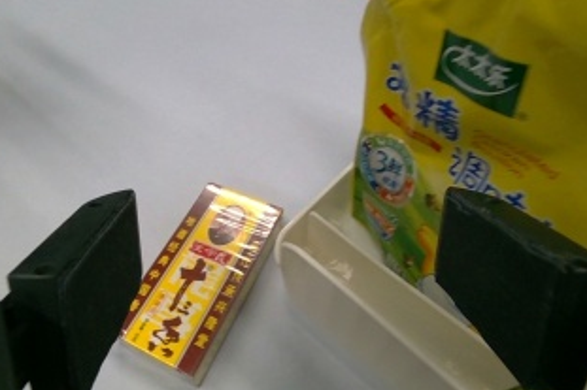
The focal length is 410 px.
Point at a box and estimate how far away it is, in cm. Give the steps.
Location: (204, 276)
Edges: (157, 359), (242, 197)
Size in pixels = sqrt((242 - 157)^2 + (359 - 197)^2) = 183 px
Actual size ≈ 11.6 cm
Depth = focal length * actual size / size in pixels = 410 * 11.6 / 183 = 26.0 cm
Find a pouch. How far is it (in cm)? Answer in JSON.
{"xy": [495, 98], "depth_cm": 13.2}
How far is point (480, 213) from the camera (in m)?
0.084
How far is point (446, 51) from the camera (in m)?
0.139
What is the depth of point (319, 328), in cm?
25.2
